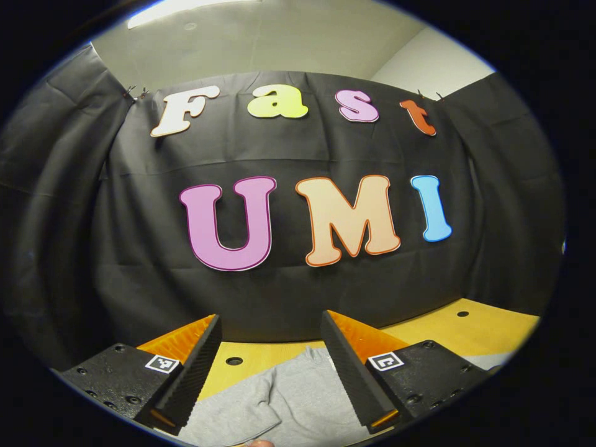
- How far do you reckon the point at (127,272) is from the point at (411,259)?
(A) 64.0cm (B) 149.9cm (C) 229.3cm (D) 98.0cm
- (D)
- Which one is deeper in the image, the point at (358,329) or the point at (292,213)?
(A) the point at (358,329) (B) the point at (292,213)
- (B)
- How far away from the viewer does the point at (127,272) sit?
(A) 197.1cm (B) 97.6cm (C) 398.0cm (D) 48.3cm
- (D)
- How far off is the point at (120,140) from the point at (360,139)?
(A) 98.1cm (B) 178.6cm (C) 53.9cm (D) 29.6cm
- (A)
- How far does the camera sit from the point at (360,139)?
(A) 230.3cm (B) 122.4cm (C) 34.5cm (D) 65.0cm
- (D)
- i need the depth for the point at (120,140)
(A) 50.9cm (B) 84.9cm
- (A)
